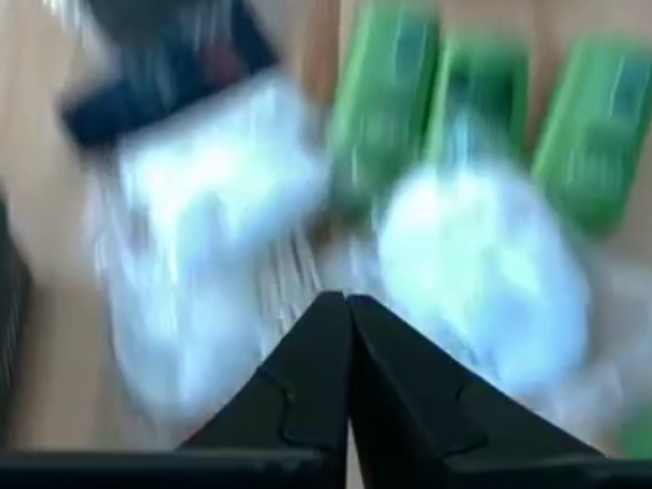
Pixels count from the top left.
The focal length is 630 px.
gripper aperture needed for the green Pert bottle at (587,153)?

Around 1.4 in

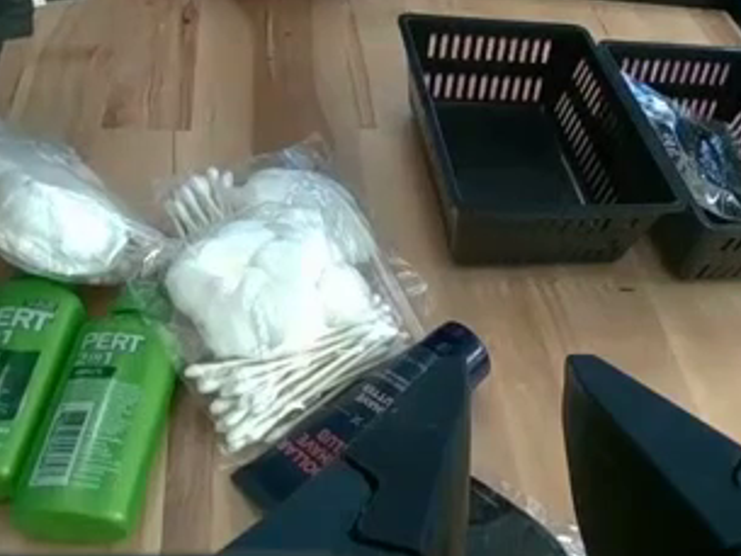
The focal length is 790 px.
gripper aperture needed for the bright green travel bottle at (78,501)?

Around 1.4 in

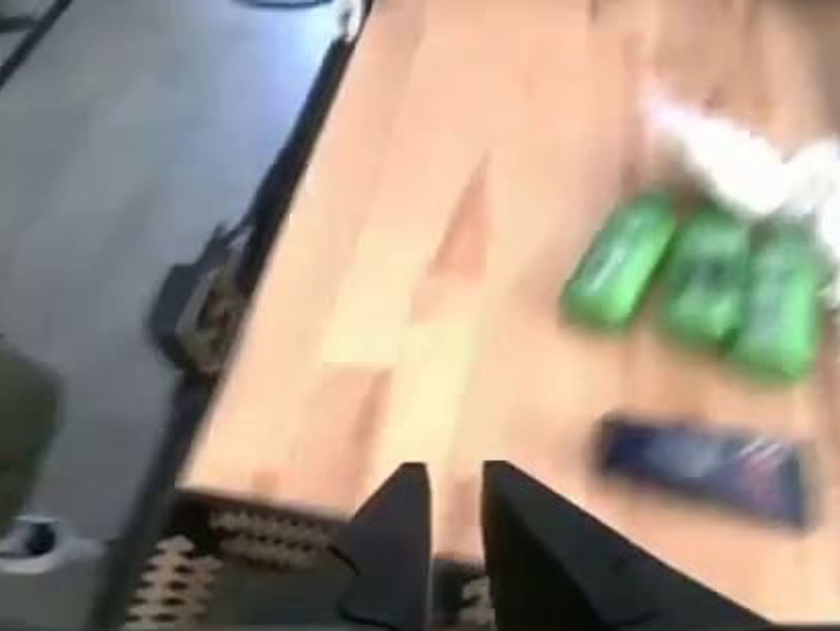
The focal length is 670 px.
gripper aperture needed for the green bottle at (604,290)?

Around 1.5 in

